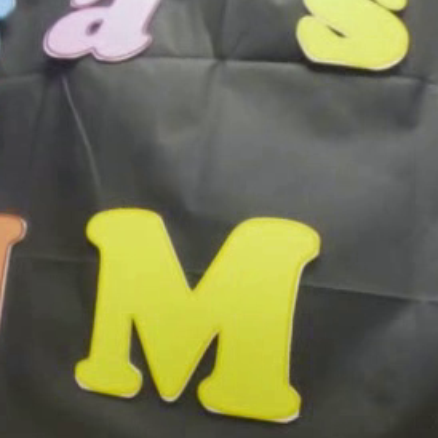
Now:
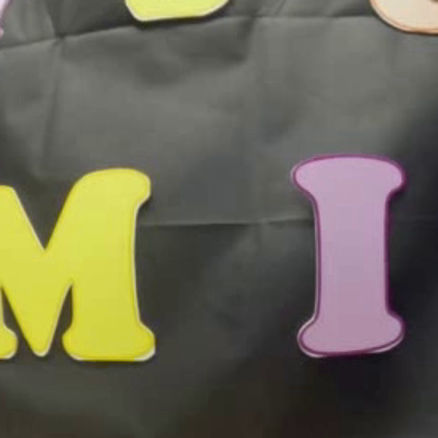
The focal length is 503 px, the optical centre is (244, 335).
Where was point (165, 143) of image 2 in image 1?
[332, 199]
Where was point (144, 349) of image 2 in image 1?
[288, 411]
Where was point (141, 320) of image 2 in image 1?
[290, 382]
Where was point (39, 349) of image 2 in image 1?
[167, 393]
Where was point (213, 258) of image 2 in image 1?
[371, 329]
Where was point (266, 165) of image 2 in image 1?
[432, 242]
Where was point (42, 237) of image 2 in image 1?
[190, 277]
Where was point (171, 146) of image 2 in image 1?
[339, 204]
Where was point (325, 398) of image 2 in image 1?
out of view
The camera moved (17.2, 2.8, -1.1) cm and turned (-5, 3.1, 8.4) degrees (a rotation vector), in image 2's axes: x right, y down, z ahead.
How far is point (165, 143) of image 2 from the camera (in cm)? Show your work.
Same point in image 1: (332, 199)
Lens distortion: too large to triangulate
Depth ≈ 68.7 cm
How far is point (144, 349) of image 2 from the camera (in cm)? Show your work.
Same point in image 1: (288, 411)
Lens distortion: too large to triangulate
Depth ≈ 71.4 cm
